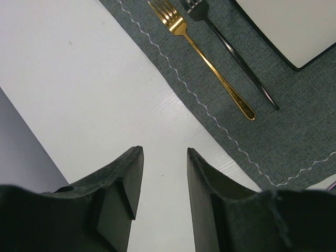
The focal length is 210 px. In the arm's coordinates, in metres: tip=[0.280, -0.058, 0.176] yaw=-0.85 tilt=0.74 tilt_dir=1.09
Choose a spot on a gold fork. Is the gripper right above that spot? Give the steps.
Gold fork: at (202, 55)
Spot straight below the gripper: (202, 117)
Offset right in the picture ≈ -0.003 m
Offset up in the picture ≈ 0.086 m
Picture right, in the arm's axes = (cos(yaw), sin(yaw)) = (cos(-0.85), sin(-0.85)) = (0.660, -0.751)
Picture up, in the arm's axes = (-sin(yaw), cos(yaw)) = (0.751, 0.660)
Move = offset right × picture right + offset up × picture up = -0.003 × (0.660, -0.751) + 0.086 × (0.751, 0.660) = (0.063, 0.059) m
Goal = tip + move = (0.280, -0.058) + (0.063, 0.059) = (0.343, 0.001) m
Distance to move = √(0.063² + 0.059²) = 0.086 m
Lined up (within 0.02 m)? 0.086 ≥ 0.02, so no
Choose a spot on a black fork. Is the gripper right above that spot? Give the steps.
Black fork: at (242, 62)
Spot straight below the gripper: (202, 117)
Offset right in the picture ≈ 0.049 m
Offset up in the picture ≈ 0.075 m
Picture right, in the arm's axes = (cos(yaw), sin(yaw)) = (cos(-0.85), sin(-0.85)) = (0.660, -0.751)
Picture up, in the arm's axes = (-sin(yaw), cos(yaw)) = (0.751, 0.660)
Move = offset right × picture right + offset up × picture up = 0.049 × (0.660, -0.751) + 0.075 × (0.751, 0.660) = (0.089, 0.013) m
Goal = tip + move = (0.280, -0.058) + (0.089, 0.013) = (0.369, -0.045) m
Distance to move = √(0.089² + 0.013²) = 0.090 m
Lined up (within 0.02 m)? 0.090 ≥ 0.02, so no
